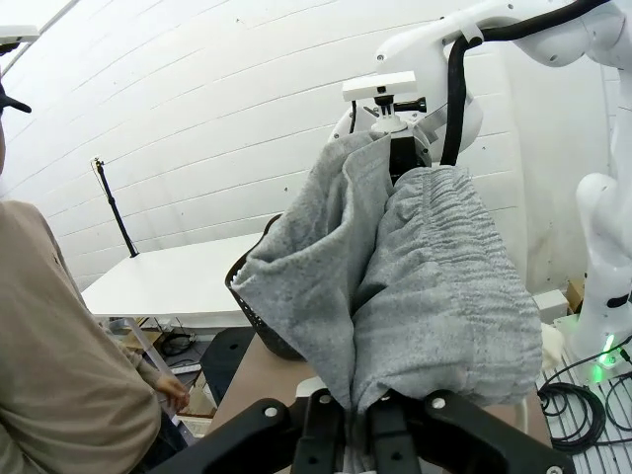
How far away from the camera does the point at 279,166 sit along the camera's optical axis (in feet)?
5.999

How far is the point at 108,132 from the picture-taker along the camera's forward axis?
191.2 cm

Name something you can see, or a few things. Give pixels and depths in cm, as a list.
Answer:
- grey cloth (414, 277): 13.2 cm

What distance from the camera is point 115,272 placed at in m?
1.621

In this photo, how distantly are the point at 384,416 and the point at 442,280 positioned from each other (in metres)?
0.057

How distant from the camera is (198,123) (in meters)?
1.806

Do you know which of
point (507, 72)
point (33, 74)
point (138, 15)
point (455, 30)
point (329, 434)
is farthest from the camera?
point (33, 74)

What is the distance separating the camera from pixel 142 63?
5.540 ft

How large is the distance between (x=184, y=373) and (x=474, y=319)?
88.90 inches

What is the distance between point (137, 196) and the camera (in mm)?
2073

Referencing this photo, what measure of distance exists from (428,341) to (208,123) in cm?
190.9

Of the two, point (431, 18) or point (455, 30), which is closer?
point (455, 30)

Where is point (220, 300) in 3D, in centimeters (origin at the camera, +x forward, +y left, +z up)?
(107.3, 28.9, -18.4)

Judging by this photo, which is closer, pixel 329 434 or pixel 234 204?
pixel 329 434

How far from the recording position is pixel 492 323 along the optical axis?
115 millimetres

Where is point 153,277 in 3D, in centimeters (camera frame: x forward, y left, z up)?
(139.1, 67.2, -15.4)

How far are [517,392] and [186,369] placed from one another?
89.26 inches

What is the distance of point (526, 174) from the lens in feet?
5.073
